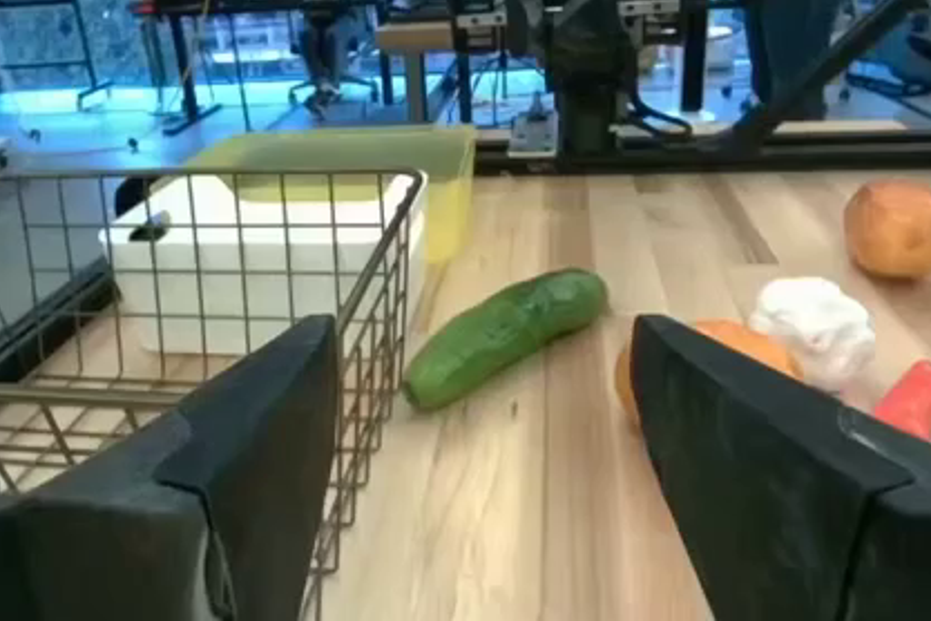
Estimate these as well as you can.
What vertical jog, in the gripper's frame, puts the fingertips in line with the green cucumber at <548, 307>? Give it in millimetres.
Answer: The gripper should go 137 millimetres down.
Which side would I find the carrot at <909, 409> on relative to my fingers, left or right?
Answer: Confirmed: right.
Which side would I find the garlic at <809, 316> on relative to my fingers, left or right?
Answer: Confirmed: right.
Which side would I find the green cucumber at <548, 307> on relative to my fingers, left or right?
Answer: Confirmed: right.
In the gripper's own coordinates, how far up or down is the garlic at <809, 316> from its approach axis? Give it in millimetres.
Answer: It's 117 millimetres down.
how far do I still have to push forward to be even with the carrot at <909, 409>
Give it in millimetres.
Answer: Around 186 millimetres to go.
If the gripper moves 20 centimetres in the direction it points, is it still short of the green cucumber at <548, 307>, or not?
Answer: Yes
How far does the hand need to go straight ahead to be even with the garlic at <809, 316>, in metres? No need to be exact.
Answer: Approximately 0.24 metres.
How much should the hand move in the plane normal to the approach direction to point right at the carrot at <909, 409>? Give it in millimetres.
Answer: It's 216 millimetres right and 137 millimetres down.
